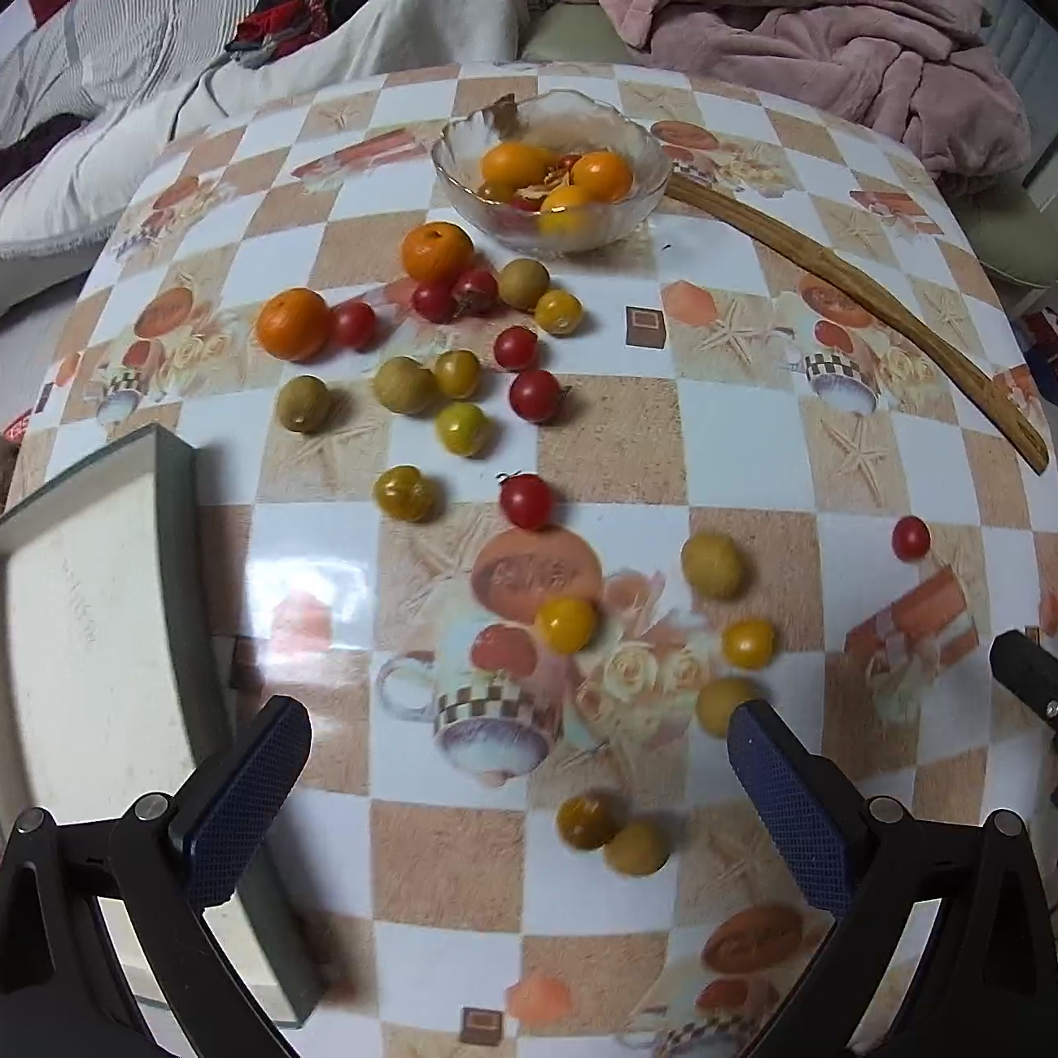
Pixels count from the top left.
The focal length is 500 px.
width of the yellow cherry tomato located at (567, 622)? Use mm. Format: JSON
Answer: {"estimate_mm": 22}
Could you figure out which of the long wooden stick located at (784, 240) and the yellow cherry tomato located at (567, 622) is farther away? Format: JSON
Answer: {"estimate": "long wooden stick"}
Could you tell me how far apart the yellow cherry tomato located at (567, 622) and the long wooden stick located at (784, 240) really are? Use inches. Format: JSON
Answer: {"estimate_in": 10.4}
